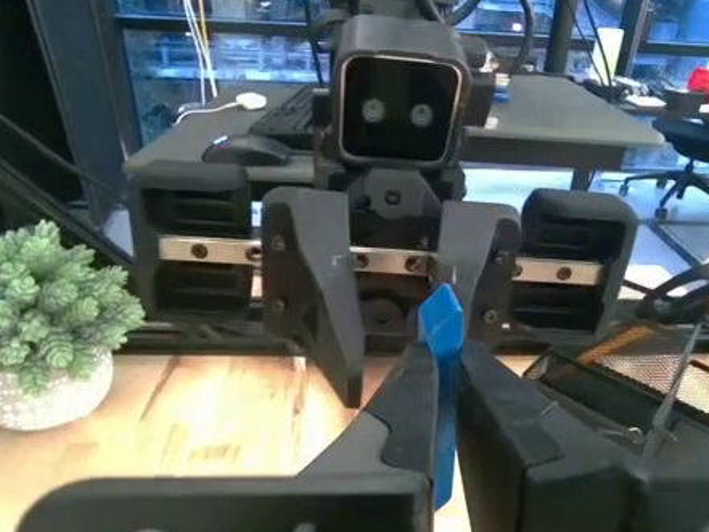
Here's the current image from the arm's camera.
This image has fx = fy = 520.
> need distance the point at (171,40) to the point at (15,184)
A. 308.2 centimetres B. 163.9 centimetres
A
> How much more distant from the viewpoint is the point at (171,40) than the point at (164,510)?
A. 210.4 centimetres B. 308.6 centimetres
B
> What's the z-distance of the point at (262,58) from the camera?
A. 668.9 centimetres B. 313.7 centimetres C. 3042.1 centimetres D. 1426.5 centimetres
B
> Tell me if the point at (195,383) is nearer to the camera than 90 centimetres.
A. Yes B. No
A
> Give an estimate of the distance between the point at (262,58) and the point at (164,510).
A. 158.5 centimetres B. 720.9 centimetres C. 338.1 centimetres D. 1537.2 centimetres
C
